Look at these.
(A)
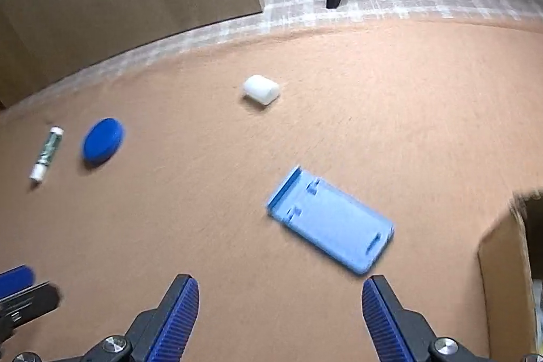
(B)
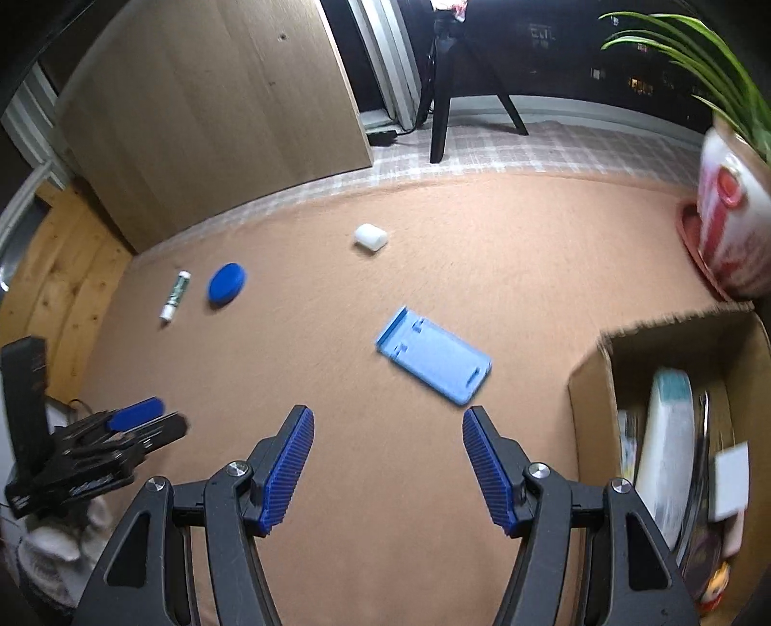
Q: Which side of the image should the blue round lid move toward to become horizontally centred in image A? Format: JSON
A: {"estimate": "right"}
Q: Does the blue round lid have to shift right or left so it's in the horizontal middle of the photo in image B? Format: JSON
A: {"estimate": "right"}
